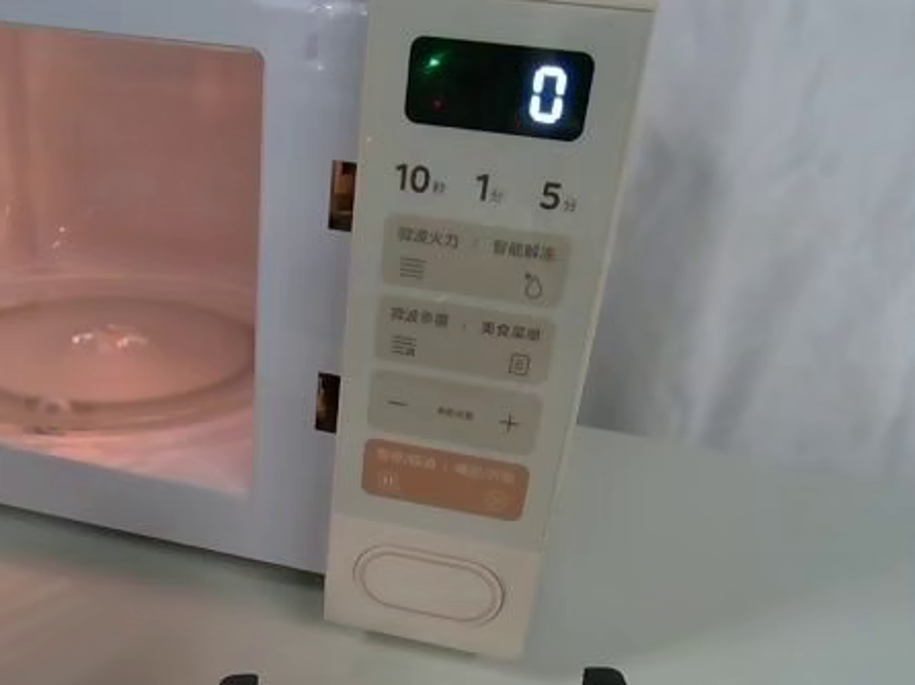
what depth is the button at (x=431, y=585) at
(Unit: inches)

12.2 inches

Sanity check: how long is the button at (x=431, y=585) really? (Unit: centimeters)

5.7 centimeters

